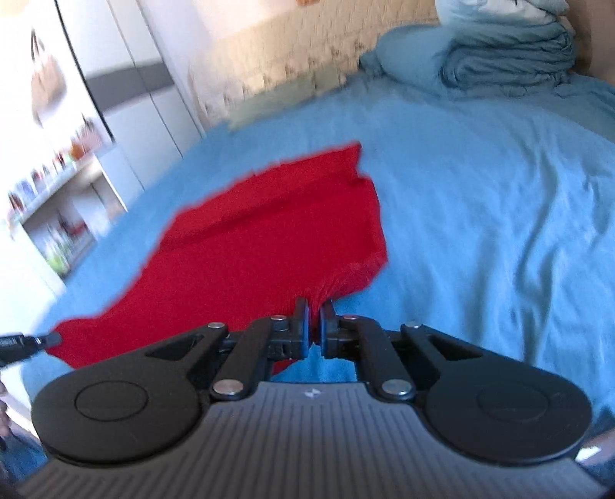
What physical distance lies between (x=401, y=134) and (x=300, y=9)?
1563 mm

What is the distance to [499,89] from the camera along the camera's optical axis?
53.4 cm

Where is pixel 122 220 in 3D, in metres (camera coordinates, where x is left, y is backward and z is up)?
(0.715, -0.904, 0.078)

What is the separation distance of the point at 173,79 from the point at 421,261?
2266 mm

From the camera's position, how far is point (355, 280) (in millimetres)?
255

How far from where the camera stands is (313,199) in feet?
1.472

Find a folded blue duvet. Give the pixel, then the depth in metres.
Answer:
(499, 57), 0.501 metres

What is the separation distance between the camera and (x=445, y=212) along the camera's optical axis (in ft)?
1.021

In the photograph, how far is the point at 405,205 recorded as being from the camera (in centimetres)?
35.0

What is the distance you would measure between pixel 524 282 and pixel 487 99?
1.841 feet

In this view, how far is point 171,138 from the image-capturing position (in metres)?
1.640

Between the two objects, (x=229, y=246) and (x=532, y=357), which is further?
(x=229, y=246)

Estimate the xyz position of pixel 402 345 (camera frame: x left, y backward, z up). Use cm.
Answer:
(-2.8, -8.3, -3.3)

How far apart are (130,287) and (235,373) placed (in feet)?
1.752

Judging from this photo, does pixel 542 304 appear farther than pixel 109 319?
No

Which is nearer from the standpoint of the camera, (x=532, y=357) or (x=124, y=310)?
(x=532, y=357)

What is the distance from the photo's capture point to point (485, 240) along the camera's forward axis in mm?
253

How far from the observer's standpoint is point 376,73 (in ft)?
4.075

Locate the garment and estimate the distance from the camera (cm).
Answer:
[261, 238], 41.9 cm
